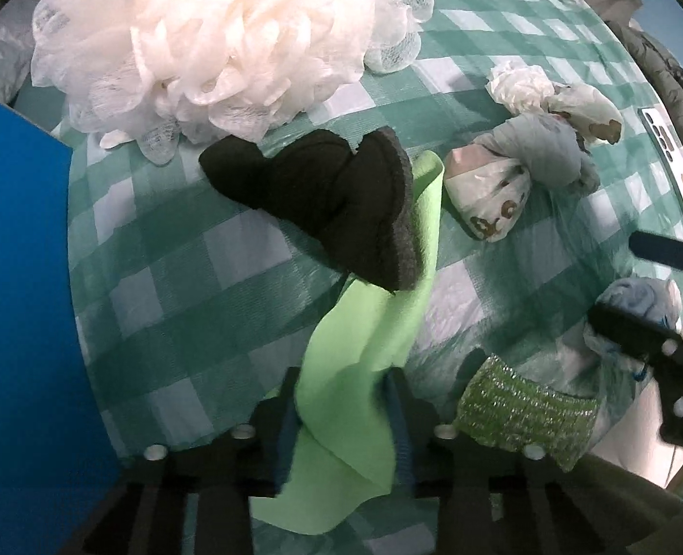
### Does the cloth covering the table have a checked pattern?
Yes, it's checked.

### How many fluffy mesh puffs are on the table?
There is one fluffy mesh puff.

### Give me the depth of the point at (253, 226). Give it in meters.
0.112

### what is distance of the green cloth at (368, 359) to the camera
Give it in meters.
0.101

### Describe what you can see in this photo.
Several soft items are spread over a checked table covering, including a fluffy cream mesh puff, a black padded item, a strip of light green fabric and a sparkly green scrubbing pad. Some knotted bundles of thin plastic lie on the right, and a plain blue surface runs along the left edge. Dark gripper fingers reach in from the bottom, with more dark mechanical parts at the right.

